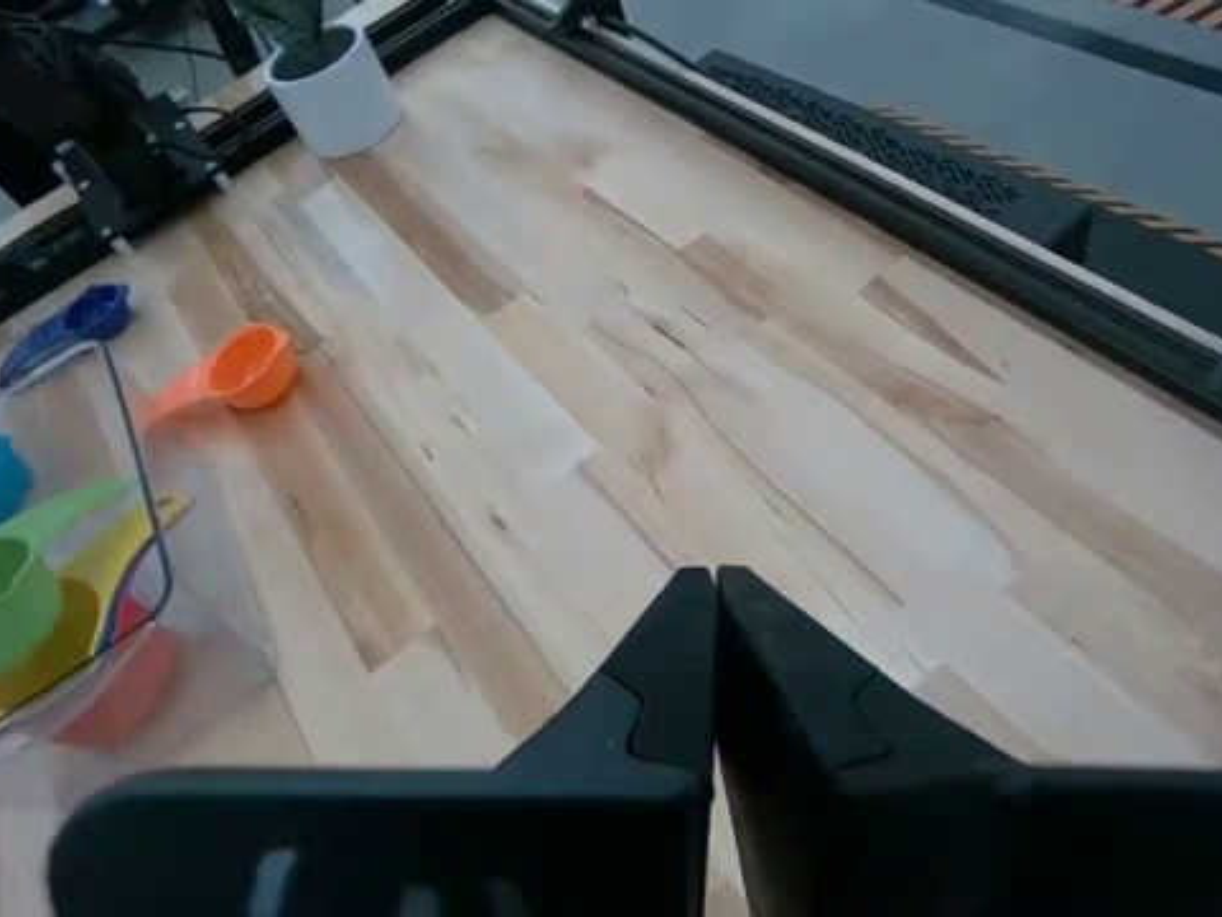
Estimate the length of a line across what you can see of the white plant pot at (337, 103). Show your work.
True span ~ 9.2 cm
Edge pixels: (288, 119), (380, 69)
Span in the image = sqrt((380 - 288)**2 + (119 - 69)**2) = 105 px
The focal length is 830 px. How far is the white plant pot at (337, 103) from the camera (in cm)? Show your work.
Depth = focal length * true span / span in the image = 830 * 9.2 / 105 = 72.7 cm
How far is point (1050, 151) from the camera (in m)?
1.925
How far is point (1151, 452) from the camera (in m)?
0.402
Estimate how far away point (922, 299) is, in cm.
49.2
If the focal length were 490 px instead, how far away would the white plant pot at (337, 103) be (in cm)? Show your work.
Depth = focal length * true span / span in the image = 490 * 9.2 / 105 = 42.9 cm
